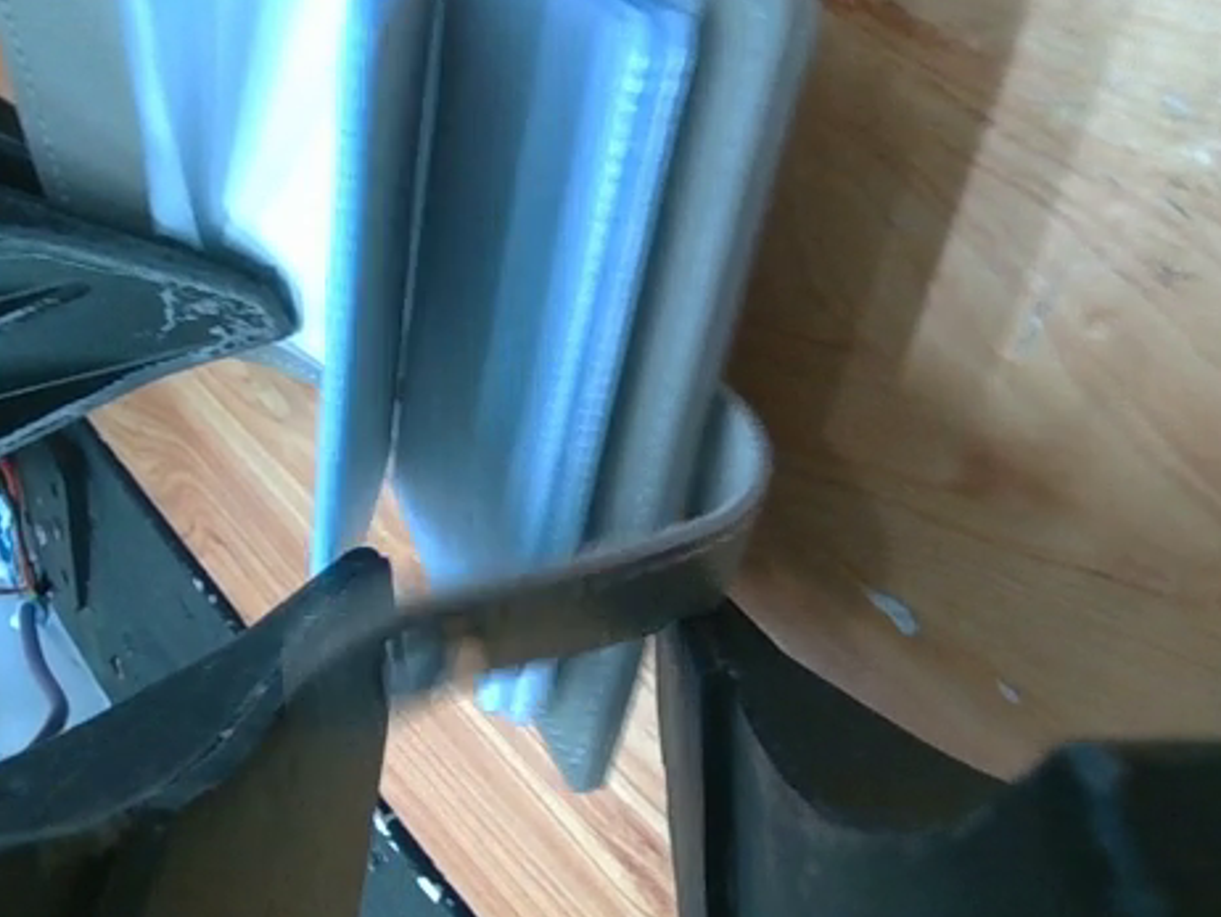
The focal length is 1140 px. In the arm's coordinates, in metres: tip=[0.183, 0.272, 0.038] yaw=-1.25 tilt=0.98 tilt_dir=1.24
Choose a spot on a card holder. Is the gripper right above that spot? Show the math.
Card holder: pixel (458, 64)
Spot straight below the gripper: (522, 577)
Error right in the picture ≈ -0.009 m
Error up in the picture ≈ 0.064 m
Picture right, in the arm's axes = (cos(yaw), sin(yaw)) = (cos(-1.25), sin(-1.25)) = (0.315, -0.949)
Picture up, in the arm's axes = (-sin(yaw), cos(yaw)) = (0.949, 0.315)
Move = error right × picture right + error up × picture up = -0.009 × (0.315, -0.949) + 0.064 × (0.949, 0.315) = (0.058, 0.029) m
Target = tip + move = (0.183, 0.272) + (0.058, 0.029) = (0.241, 0.301) m
Length of the move = √(0.058² + 0.029²) = 0.065 m
Lined up (within 0.02 m)? 0.065 ≥ 0.02, so no
